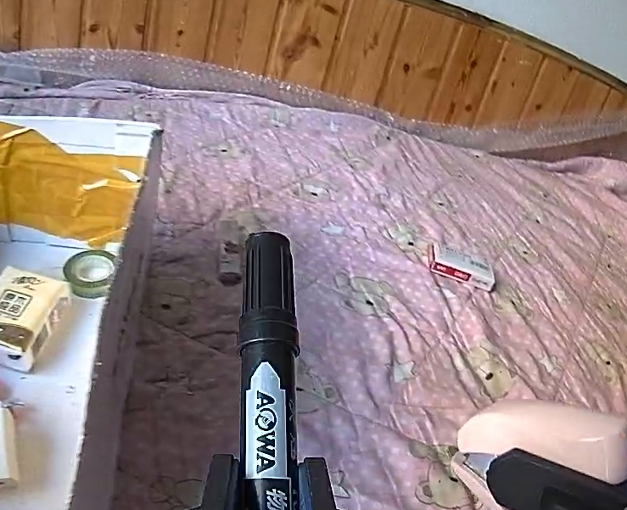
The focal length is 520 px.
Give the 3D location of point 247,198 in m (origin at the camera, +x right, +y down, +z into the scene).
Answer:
(-0.068, -0.060, 0.539)

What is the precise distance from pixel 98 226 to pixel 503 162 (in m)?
0.71

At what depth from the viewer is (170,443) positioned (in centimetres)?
28.9

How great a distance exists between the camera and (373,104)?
31.99 inches

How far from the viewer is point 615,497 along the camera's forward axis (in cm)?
11.9

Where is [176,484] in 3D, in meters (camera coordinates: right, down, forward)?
(-0.077, 0.130, 0.268)

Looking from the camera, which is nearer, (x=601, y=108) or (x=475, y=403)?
(x=475, y=403)

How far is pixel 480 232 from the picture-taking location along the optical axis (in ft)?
2.04

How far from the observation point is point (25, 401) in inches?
11.02

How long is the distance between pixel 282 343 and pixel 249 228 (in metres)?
0.37

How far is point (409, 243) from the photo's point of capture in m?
0.55

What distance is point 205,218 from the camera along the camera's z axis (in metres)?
0.49

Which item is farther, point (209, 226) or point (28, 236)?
point (209, 226)

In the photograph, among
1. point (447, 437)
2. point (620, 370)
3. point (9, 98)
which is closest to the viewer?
point (447, 437)

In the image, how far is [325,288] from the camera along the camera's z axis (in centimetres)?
45.0

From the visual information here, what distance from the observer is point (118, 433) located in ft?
0.84

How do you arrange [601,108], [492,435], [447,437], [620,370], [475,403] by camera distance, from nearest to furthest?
1. [492,435]
2. [447,437]
3. [475,403]
4. [620,370]
5. [601,108]

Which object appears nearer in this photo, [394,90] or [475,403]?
[475,403]

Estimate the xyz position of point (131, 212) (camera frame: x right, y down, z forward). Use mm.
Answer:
(-92, -24, 256)

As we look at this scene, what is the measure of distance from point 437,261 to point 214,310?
23.4cm

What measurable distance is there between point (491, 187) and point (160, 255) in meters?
0.53

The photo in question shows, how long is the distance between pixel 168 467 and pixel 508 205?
0.61m

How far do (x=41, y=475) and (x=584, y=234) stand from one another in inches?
30.22
